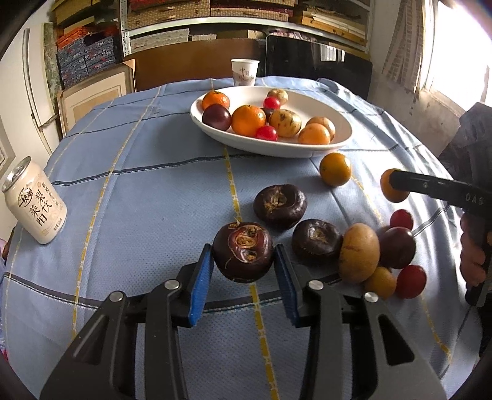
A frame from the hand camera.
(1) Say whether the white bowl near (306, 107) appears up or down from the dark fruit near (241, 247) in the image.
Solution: up
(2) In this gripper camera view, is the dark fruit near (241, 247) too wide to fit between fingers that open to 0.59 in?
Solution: Yes.
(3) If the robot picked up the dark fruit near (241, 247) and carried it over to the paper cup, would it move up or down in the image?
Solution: up
